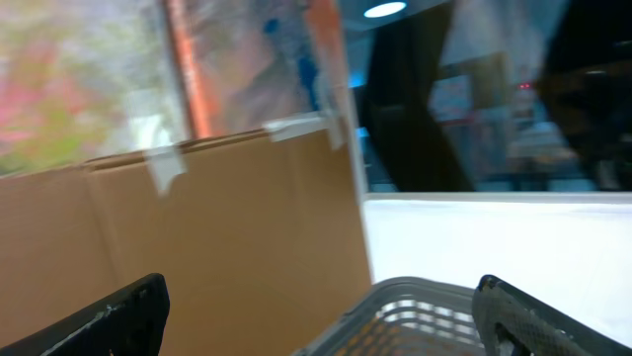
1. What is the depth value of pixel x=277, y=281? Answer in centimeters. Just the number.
66.7
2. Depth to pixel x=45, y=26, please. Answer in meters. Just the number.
0.405
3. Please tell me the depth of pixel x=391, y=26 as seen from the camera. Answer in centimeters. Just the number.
77.4
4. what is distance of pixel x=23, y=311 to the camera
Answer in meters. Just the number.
0.373
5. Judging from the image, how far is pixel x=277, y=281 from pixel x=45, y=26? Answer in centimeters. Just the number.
55.2
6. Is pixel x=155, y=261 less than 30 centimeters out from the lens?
Nope
